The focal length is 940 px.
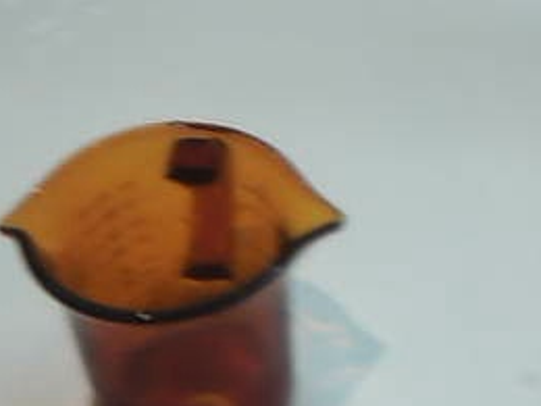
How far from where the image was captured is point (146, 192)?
0.223 m

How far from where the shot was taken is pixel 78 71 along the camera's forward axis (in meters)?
0.340

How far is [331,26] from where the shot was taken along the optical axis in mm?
352

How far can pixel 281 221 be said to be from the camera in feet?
0.663

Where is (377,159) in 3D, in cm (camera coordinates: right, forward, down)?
(3.3, 29.8, -1.3)

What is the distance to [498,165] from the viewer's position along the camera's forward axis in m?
0.292

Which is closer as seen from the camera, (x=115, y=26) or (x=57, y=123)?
(x=57, y=123)

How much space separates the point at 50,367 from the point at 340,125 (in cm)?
12.3

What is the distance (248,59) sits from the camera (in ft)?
1.114

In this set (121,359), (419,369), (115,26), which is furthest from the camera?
(115,26)

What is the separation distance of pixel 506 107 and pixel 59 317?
158 millimetres

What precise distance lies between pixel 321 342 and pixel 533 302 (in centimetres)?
5.8

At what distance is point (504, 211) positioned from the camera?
0.277 meters

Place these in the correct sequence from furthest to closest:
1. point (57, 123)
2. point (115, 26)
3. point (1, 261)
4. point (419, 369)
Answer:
point (115, 26) → point (57, 123) → point (1, 261) → point (419, 369)

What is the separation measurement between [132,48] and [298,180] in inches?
6.42

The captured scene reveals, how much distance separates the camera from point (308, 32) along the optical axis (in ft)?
1.146

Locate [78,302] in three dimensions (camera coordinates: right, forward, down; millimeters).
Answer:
(-37, 180, 19)

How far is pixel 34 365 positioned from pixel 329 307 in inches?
3.13

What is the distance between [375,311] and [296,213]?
0.065 meters

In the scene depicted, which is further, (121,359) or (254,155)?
(254,155)

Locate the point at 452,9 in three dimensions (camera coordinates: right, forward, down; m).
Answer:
(0.066, 0.354, -0.070)

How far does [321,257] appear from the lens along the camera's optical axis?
268 mm

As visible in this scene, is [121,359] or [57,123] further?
[57,123]
